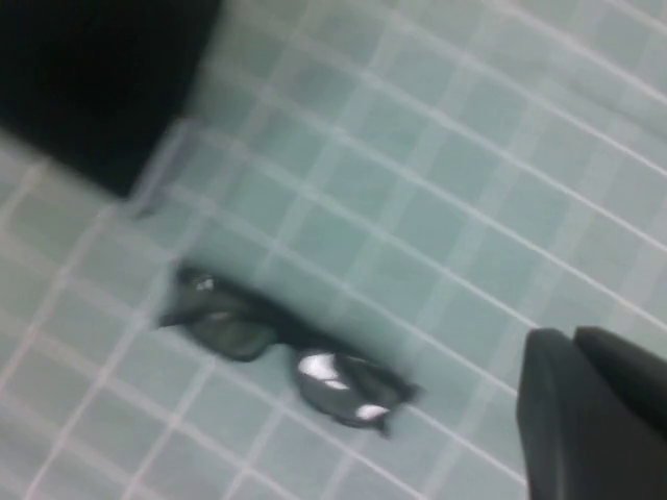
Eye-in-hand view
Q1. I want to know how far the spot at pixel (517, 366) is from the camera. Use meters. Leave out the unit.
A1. 0.380

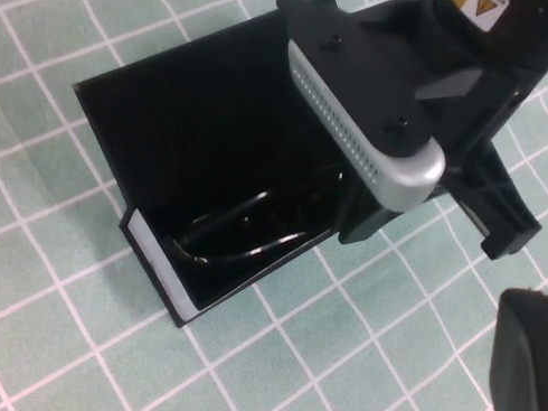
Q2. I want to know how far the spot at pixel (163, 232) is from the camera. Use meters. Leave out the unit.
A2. 0.354

